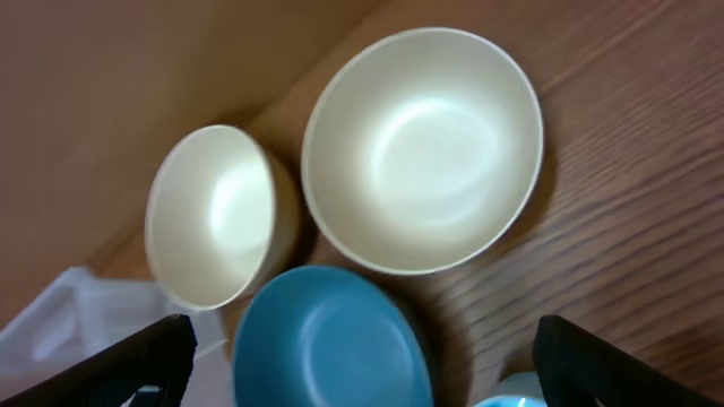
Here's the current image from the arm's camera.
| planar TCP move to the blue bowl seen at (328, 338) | Left by 2.8 centimetres, then down by 17.4 centimetres |
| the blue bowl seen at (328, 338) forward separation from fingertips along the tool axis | 17.3 centimetres |
